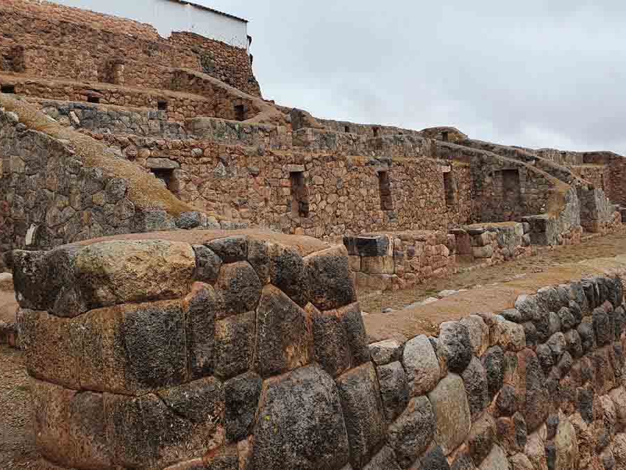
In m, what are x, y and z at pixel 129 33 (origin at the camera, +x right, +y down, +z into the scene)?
(-5.68, -6.22, 17.43)

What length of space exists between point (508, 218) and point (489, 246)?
8.16m

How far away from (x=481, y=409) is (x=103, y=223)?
394cm

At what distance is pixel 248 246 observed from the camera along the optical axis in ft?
8.37

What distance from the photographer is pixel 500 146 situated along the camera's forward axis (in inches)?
818

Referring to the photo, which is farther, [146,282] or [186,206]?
[186,206]

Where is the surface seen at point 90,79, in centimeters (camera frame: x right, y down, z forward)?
(-585, -407, 1475)

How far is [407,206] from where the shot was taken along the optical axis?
1397cm

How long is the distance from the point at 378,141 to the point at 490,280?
6091 millimetres

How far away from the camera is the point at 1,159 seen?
6.86 metres

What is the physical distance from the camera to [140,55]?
16540mm

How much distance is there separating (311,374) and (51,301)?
1207 mm

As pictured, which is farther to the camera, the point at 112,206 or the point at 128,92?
the point at 128,92

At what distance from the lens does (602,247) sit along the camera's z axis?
13542mm

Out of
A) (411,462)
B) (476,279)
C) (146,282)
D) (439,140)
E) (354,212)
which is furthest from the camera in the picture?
(439,140)

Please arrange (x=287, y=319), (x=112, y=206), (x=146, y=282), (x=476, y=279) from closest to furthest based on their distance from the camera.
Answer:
(x=146, y=282)
(x=287, y=319)
(x=112, y=206)
(x=476, y=279)

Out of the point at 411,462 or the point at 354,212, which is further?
the point at 354,212

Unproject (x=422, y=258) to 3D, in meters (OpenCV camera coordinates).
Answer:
(1.73, 0.37, 9.02)

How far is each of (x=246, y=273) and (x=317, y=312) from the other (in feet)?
1.61

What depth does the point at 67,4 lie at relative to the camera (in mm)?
17223

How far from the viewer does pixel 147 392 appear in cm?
213

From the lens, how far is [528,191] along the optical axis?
18224mm

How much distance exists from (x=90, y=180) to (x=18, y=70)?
32.1 feet
